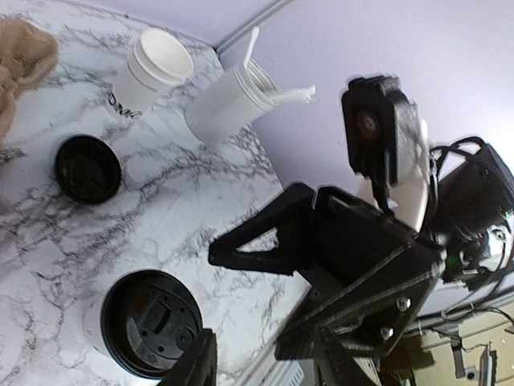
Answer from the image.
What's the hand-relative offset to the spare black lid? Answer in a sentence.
The gripper-frame move from the fingertips to the spare black lid is 21.9 cm to the left, 0.2 cm up and 21.4 cm forward.

